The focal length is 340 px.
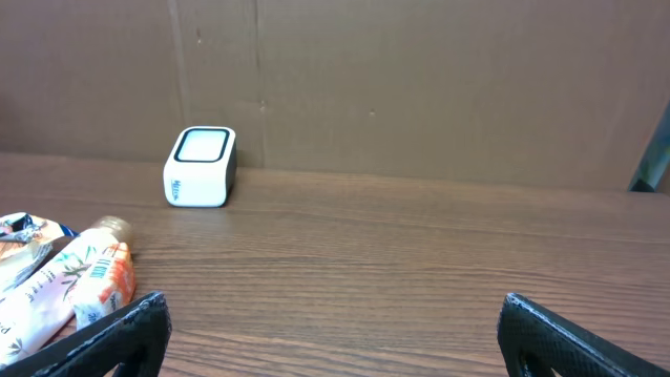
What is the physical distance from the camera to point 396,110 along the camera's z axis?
590 mm

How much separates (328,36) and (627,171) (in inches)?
22.78

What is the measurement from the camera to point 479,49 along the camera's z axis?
0.538 m

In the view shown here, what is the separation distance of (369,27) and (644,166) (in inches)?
21.35

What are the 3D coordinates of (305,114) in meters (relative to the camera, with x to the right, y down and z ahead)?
(-0.053, -0.131, 0.605)

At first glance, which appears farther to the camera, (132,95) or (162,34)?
(132,95)

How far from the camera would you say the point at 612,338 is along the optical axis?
0.319 m

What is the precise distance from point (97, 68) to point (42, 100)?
14.1 cm

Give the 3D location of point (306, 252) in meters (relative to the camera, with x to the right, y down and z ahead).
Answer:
(-0.036, 0.079, 0.419)

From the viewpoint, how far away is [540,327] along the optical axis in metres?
0.077

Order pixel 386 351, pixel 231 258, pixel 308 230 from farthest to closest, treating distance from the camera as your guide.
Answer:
pixel 308 230 > pixel 231 258 > pixel 386 351

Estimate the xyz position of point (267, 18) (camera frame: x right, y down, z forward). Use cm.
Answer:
(-10.9, -27.2, 54.1)

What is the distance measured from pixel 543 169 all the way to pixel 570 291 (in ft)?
1.007

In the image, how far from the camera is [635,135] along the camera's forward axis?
0.578 metres

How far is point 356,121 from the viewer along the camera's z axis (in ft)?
1.979

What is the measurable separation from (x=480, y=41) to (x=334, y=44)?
23.0 centimetres

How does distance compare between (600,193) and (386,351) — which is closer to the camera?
(386,351)

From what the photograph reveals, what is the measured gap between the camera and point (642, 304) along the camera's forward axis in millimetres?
361

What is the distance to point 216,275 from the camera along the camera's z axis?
37.3 cm

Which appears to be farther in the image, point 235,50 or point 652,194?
point 652,194

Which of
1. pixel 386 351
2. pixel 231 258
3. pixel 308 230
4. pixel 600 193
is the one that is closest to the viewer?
pixel 386 351

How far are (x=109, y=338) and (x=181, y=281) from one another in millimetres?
322

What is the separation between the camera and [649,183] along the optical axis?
614 millimetres
